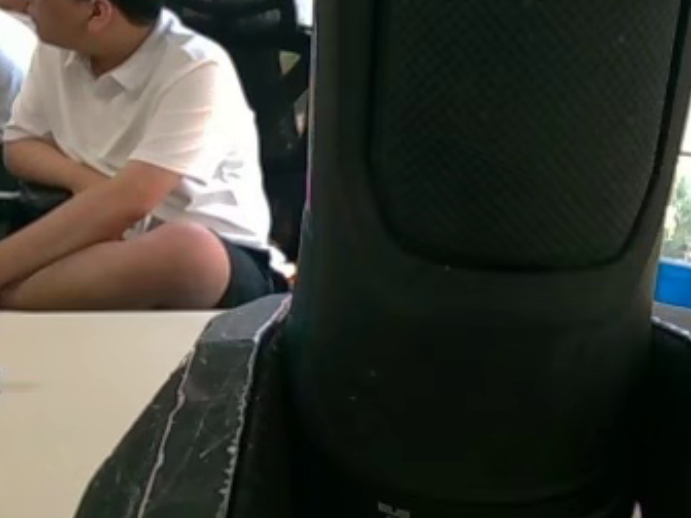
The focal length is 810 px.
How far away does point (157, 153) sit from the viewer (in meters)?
1.31

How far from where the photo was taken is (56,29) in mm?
1320

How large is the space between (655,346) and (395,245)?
0.109ft

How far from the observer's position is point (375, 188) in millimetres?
64

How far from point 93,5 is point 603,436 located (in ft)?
4.43

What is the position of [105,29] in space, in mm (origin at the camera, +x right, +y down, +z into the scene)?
(-386, -372, 1319)

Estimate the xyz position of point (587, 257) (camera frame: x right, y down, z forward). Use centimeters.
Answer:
(2.0, 0.0, 6.5)

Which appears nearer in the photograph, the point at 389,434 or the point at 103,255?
the point at 389,434

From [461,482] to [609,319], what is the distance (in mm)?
20

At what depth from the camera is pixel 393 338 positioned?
0.07 meters

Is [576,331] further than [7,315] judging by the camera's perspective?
No

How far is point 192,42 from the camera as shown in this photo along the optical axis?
137.6cm

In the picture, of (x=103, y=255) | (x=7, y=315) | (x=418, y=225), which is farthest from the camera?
(x=103, y=255)

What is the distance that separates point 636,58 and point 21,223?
155.2 cm

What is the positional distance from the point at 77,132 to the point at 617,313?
1.46 m

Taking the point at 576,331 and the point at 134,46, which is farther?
the point at 134,46

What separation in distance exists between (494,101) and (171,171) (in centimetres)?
129.5

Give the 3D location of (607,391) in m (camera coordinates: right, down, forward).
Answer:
(0.024, 0.012, 0.074)

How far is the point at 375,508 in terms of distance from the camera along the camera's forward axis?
7.7cm

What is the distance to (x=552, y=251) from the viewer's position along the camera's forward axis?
0.212 ft

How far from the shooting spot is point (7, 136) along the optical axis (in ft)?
4.99

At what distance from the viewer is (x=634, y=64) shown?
6.0cm

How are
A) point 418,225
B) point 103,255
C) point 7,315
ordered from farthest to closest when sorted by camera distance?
1. point 103,255
2. point 7,315
3. point 418,225
